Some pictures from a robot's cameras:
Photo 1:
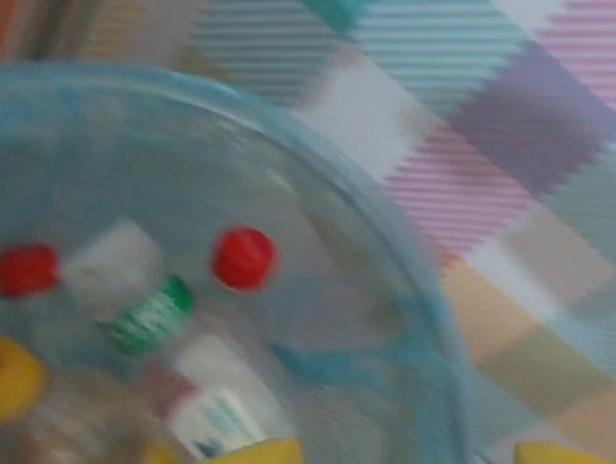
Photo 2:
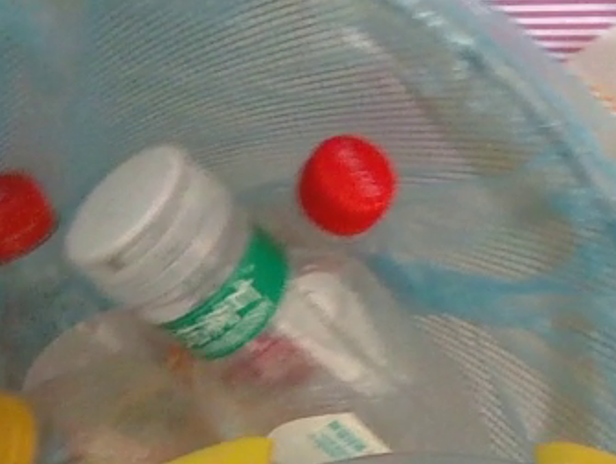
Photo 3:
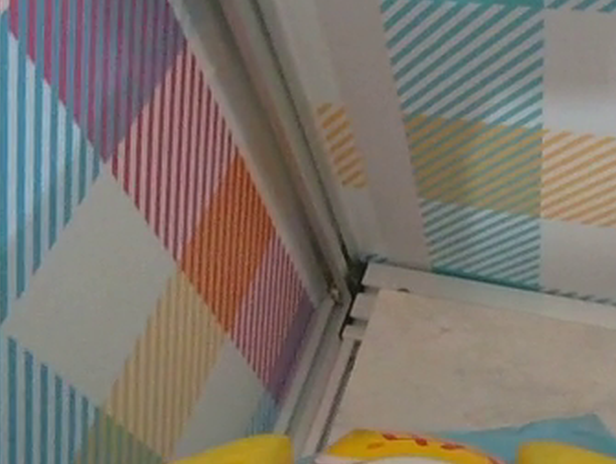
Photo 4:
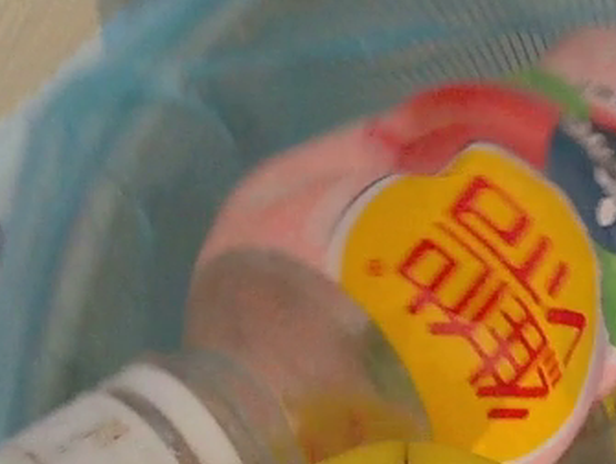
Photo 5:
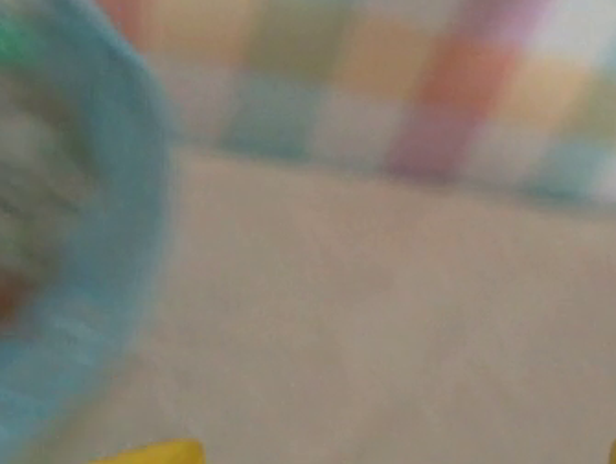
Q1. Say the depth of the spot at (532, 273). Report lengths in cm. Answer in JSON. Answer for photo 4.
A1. {"answer_cm": 10.4}

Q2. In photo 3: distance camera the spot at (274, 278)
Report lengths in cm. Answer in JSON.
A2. {"answer_cm": 54.3}

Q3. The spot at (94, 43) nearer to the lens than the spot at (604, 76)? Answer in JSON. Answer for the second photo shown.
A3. {"answer": true}

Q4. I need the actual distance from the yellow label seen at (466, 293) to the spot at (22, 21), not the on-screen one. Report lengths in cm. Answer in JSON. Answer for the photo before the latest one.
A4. {"answer_cm": 24.8}

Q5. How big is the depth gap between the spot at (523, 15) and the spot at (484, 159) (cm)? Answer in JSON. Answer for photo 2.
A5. {"answer_cm": 15.3}

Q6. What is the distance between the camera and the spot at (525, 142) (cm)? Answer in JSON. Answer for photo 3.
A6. {"answer_cm": 42.2}

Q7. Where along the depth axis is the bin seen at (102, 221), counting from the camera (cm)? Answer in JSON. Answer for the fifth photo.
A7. {"answer_cm": 27.9}

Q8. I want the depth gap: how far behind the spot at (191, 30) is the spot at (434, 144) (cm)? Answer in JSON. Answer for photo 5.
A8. {"answer_cm": 11.6}

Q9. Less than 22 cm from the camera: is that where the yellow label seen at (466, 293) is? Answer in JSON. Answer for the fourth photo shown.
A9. {"answer": true}

